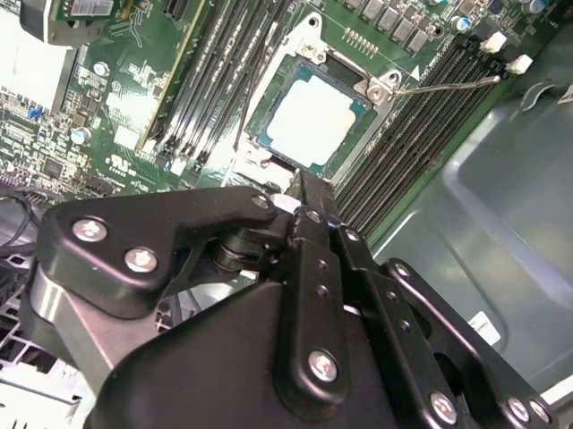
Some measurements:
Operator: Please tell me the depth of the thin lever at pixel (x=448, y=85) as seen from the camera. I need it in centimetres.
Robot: Approximately 20.7 centimetres.
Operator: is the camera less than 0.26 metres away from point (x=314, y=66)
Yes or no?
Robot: yes
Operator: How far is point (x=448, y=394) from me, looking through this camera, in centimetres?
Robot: The camera is 7.0 centimetres from point (x=448, y=394).
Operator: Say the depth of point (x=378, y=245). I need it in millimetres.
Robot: 262 millimetres from the camera.
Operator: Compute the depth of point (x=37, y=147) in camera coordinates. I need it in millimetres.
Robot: 229 millimetres or so.
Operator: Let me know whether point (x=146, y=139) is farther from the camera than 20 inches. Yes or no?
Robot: no
